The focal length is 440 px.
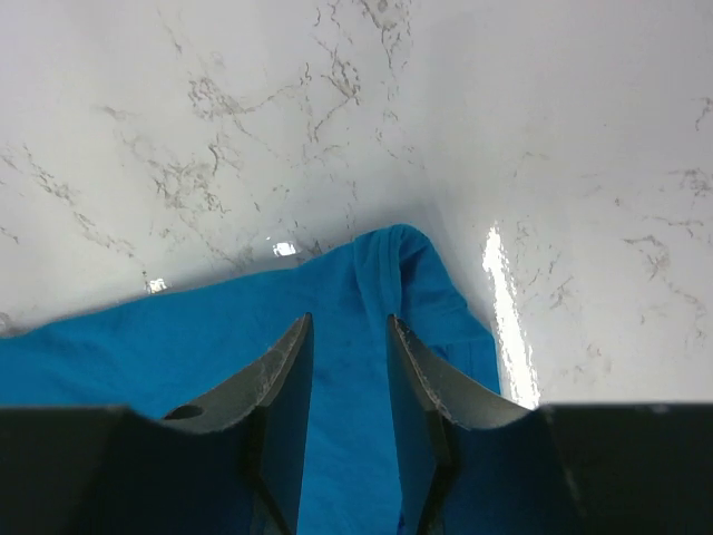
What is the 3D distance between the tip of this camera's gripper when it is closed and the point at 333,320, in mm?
59

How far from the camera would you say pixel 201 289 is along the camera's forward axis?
0.226m

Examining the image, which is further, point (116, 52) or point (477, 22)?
point (116, 52)

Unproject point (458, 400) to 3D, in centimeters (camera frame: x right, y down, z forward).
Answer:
(1.9, 2.4, 8.0)

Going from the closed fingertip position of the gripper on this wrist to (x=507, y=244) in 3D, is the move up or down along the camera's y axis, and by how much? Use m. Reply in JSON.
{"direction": "up", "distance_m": 0.031}

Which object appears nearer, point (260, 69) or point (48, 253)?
point (260, 69)

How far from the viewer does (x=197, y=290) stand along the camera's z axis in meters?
0.226

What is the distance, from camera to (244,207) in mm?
214

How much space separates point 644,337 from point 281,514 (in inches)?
6.94

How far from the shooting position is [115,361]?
249 mm

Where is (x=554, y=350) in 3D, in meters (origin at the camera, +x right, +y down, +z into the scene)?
(0.092, 0.038, 0.199)

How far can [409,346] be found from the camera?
11.6 cm

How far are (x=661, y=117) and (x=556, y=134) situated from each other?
0.124 feet

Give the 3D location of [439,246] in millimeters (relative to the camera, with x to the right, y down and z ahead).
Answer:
(39, -10, 198)

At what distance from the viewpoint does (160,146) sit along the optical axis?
0.708ft

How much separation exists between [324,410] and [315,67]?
164 millimetres

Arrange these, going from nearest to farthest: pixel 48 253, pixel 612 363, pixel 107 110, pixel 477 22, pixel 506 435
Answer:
pixel 506 435 < pixel 477 22 < pixel 612 363 < pixel 107 110 < pixel 48 253

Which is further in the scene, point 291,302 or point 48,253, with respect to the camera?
point 48,253

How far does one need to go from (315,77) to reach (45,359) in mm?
230

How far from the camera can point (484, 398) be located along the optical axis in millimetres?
82

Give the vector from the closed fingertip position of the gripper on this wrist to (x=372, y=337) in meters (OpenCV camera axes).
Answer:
(0.010, 0.011, 0.054)

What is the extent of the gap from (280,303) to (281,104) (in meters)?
0.094

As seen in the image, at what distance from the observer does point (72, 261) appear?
0.806 ft

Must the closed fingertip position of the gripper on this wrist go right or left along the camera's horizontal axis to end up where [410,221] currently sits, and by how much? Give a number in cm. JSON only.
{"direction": "right", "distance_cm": 2.7}

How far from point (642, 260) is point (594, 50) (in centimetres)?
8.7

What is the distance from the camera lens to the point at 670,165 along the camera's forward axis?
0.170 metres

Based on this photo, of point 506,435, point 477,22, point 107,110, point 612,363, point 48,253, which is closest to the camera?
point 506,435
